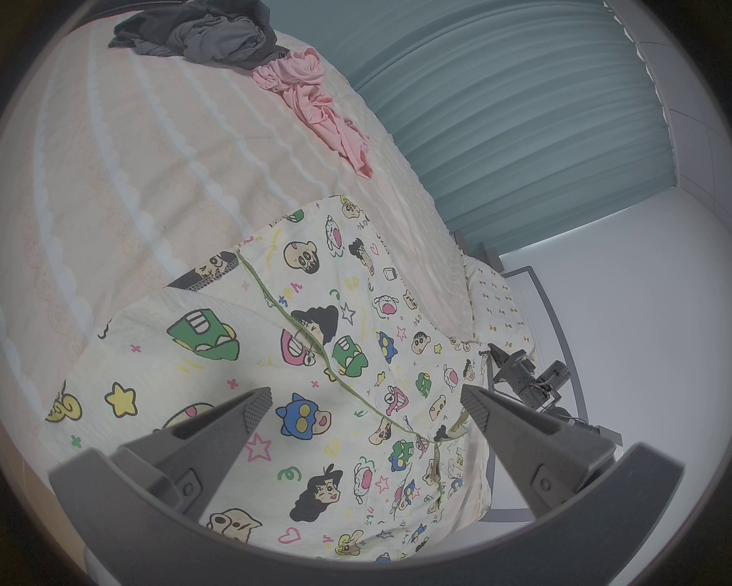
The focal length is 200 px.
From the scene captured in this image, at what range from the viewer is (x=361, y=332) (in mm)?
249

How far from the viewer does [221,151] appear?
6.53 inches

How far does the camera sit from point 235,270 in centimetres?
14.8

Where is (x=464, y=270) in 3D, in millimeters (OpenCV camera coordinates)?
(614, -141, 1128)

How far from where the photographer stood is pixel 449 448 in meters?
0.334

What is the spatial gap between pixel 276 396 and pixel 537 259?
1799 millimetres

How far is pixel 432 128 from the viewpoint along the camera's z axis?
102.2 cm

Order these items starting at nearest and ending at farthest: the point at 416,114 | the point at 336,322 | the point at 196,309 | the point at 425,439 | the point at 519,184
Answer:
the point at 196,309, the point at 336,322, the point at 425,439, the point at 416,114, the point at 519,184

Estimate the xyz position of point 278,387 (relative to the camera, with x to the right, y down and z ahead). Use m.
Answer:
(-0.074, 0.081, 0.151)

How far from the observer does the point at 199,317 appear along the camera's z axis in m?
0.098

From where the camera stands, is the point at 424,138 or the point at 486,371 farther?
the point at 424,138

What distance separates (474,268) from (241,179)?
122.4 cm

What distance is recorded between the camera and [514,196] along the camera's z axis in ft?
3.834

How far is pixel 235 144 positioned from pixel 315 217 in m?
0.145

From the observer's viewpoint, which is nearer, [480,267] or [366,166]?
[366,166]

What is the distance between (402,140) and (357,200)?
1182 mm

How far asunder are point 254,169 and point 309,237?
112mm

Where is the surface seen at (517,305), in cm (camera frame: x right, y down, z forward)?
(97.3, 7.9, 106.0)

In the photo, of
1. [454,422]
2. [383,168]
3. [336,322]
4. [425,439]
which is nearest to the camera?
[336,322]

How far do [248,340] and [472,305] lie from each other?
3.355 feet

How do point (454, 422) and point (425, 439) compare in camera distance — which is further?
point (454, 422)

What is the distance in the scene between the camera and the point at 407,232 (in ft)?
1.615

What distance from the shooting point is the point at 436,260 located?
0.681 meters
